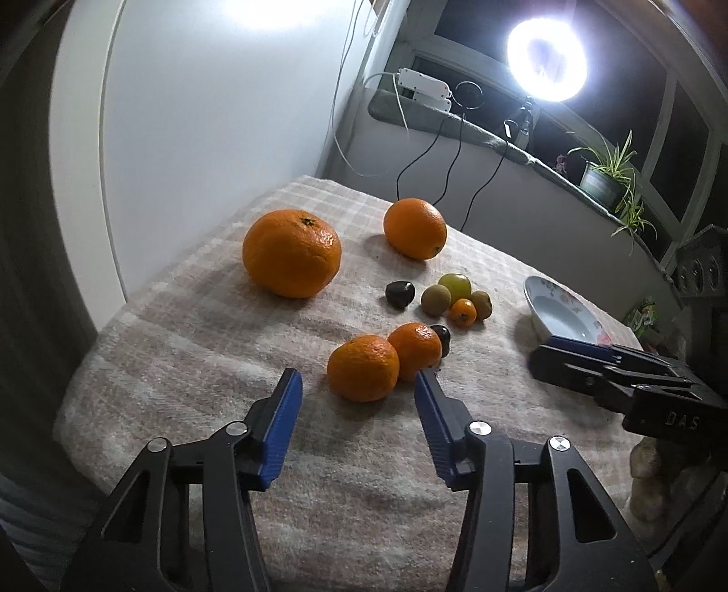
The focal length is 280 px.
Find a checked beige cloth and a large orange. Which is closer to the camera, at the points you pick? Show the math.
Checked beige cloth: at (357, 510), depth ≈ 10.7 cm
Large orange: at (291, 251), depth ≈ 17.8 cm
Compare the depths: 10.7 < 17.8
Answer: checked beige cloth
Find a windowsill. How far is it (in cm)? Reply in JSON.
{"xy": [423, 118], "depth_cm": 53.9}
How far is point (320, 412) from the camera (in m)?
0.144
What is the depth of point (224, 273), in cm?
20.5
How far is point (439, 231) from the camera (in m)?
0.286
